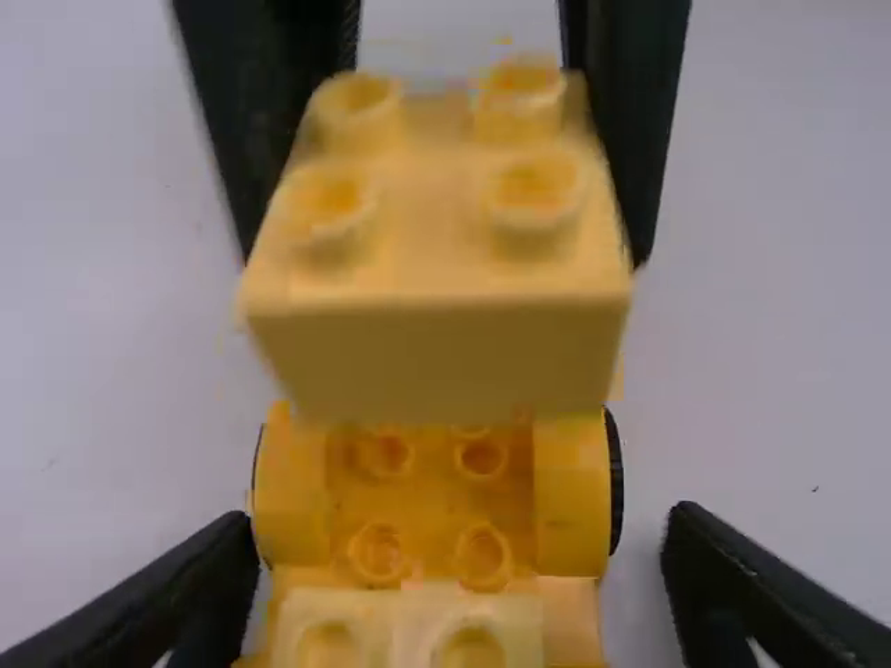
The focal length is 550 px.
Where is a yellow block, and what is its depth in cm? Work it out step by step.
Position in the image: (437, 274)
Endpoints: (252, 253), (622, 243)
Size in pixels = √((622 - 252)² + (253 - 243)²) = 370 px
Actual size ≈ 3.3 cm
Depth = focal length · actual size / size in pixels = 550 · 3.3 / 370 = 4.9 cm
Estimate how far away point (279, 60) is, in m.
0.056
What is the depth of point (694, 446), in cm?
11.6
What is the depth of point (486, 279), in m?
0.046
